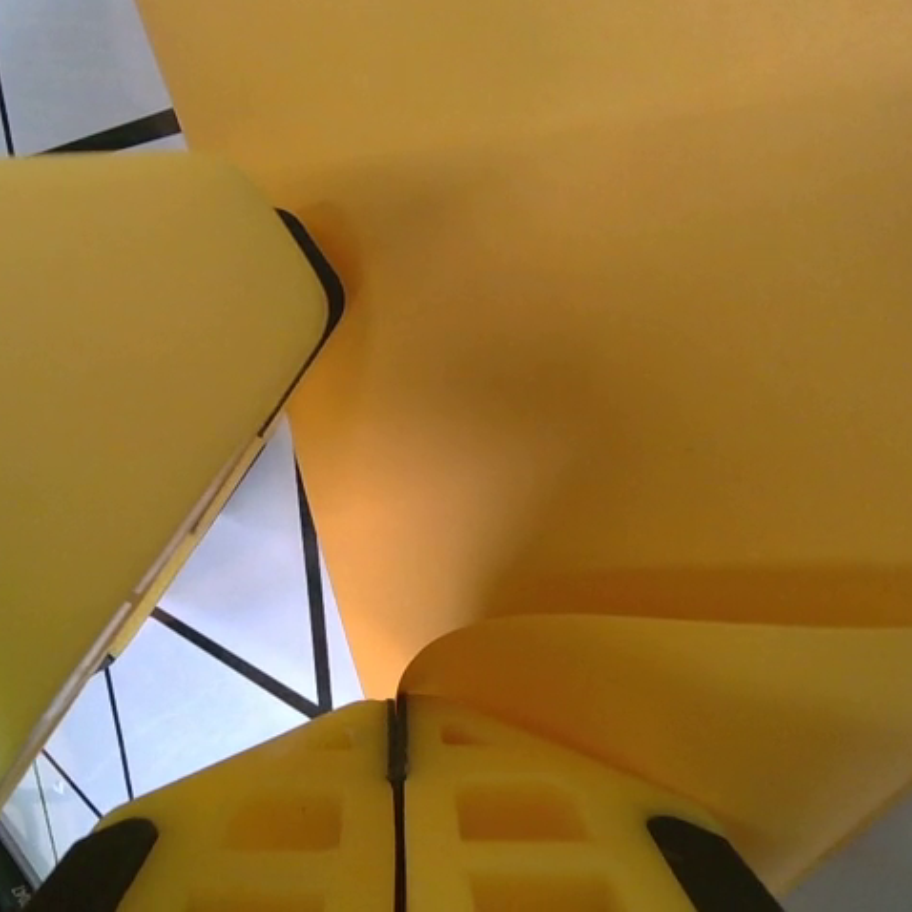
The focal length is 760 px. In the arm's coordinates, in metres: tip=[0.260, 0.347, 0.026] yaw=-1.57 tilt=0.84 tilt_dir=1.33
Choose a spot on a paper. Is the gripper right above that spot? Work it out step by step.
Paper: at (632, 340)
Where the gripper would land: (473, 695)
Gap right in the picture ≈ 0.021 m
Gap up in the picture ≈ 0.050 m
Picture right, in the arm's axes = (cos(yaw), sin(yaw)) = (cos(-1.57), sin(-1.57)) = (0.001, -1.000)
Picture up, in the arm's axes = (-sin(yaw), cos(yaw)) = (1.000, 0.001)
Move = gap right · picture right + gap up · picture up = 0.021 · (0.001, -1.000) + 0.050 · (1.000, 0.001) = (0.050, -0.021) m
Target = tip + move = (0.260, 0.347) + (0.050, -0.021) = (0.310, 0.326) m
Length of the move = √(0.050² + (-0.021)²) = 0.054 m
Lined up (within 0.02 m)? 0.054 ≥ 0.02, so no
